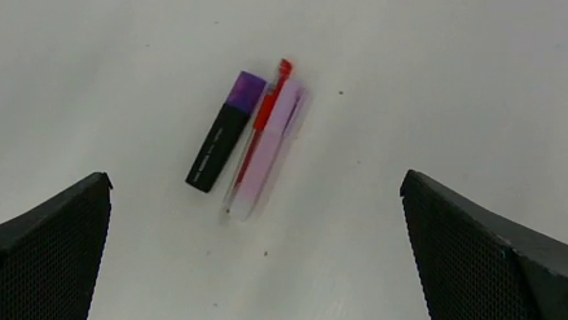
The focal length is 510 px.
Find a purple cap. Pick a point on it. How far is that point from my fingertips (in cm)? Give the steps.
Where the fingertips would meet: pixel (254, 186), depth ≈ 14.9 cm
Purple cap: pixel (247, 88), depth ≈ 42.2 cm
Forward = object depth − fingertip depth = 42.2 − 14.9 = 27.3 cm
Right of the fingertips ≈ -0.9 cm
Down from the fingertips ≈ -4.3 cm
Total distance = √(forward² + right² + down²) = √(27.3² + (-0.9)² + (-4.3)²) = 27.7 cm
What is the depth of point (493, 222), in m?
0.104
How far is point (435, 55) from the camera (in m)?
0.386
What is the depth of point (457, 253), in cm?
10.9
